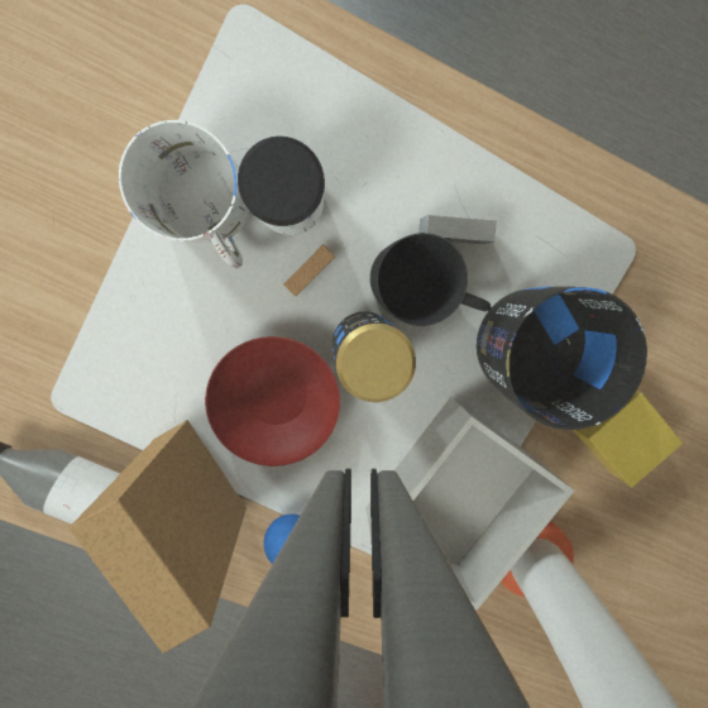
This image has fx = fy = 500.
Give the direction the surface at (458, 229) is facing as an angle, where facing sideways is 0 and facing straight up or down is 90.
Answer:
~90°
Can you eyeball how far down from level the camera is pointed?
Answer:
~79°
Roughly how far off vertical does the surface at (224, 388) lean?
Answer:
~52°
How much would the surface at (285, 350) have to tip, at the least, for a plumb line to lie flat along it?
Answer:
~53°
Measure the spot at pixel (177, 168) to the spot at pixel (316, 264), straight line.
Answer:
~16.1 cm
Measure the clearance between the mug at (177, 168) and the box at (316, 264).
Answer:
~4.5 cm
